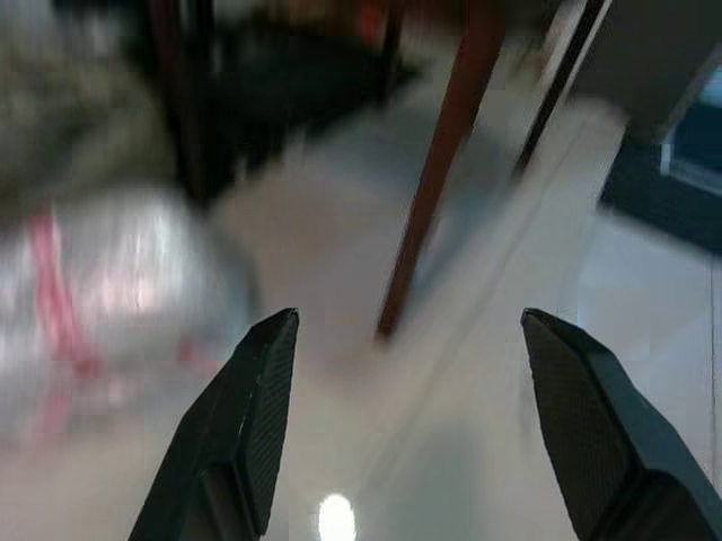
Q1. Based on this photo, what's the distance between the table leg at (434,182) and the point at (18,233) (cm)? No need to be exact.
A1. 63

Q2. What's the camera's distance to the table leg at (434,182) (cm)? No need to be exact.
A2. 67

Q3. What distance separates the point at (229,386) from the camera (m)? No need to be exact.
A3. 0.08

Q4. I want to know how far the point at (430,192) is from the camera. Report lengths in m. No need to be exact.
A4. 0.69

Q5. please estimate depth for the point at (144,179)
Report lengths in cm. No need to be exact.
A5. 87

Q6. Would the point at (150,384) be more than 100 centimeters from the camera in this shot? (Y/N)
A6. N

